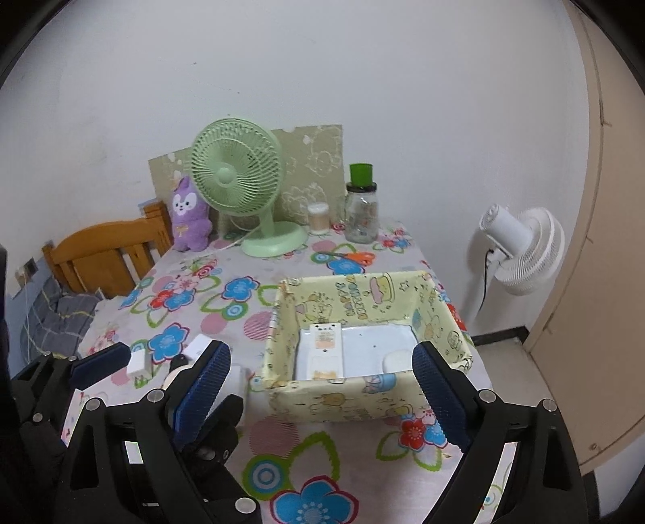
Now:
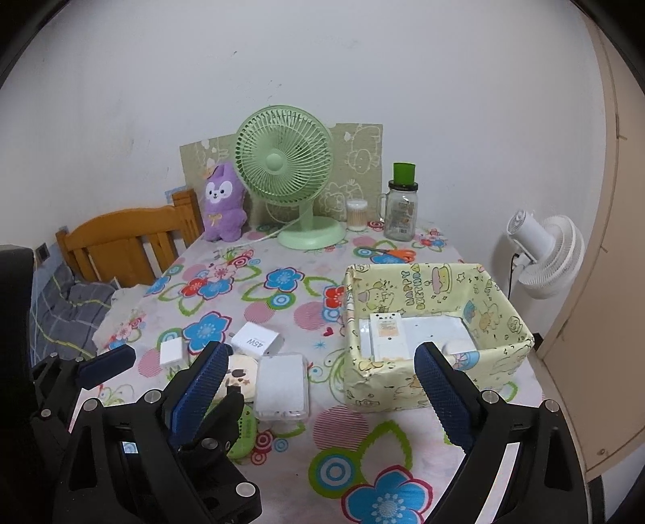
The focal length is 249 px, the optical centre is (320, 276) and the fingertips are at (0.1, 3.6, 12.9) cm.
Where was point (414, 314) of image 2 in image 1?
[357, 323]
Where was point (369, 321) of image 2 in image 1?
[309, 332]
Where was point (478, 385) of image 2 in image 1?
[410, 404]
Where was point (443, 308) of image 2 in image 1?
[388, 317]
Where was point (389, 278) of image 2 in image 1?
[323, 290]
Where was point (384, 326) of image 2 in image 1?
[322, 337]
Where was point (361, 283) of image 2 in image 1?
[296, 297]
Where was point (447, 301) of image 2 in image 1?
[392, 310]
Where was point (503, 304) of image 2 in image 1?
[445, 316]
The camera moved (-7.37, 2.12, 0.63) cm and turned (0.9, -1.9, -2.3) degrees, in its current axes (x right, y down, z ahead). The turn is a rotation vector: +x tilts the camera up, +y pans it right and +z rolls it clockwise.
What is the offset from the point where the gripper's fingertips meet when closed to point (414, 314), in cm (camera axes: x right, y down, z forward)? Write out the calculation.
Match in image 1: (357, 323)
Lens distortion: too large to triangulate
Estimated depth: about 33.6 cm
Right of the camera: about 13.4 cm
Down from the camera: about 5.4 cm
Offset = (right, down, depth) - fingertips = (13.4, 5.4, 33.6) - (0.1, 3.6, 12.9) = (13.3, 1.8, 20.7) cm
Between the fingers? no
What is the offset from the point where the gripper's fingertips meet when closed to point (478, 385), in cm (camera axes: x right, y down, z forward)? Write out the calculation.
Match in image 1: (410, 404)
Lens distortion: too large to triangulate
Estimated depth: about 20.3 cm
Right of the camera: about 16.5 cm
Down from the camera: about 11.4 cm
Offset = (right, down, depth) - fingertips = (16.5, 11.4, 20.3) - (0.1, 3.6, 12.9) = (16.4, 7.8, 7.4) cm
Between the fingers? no
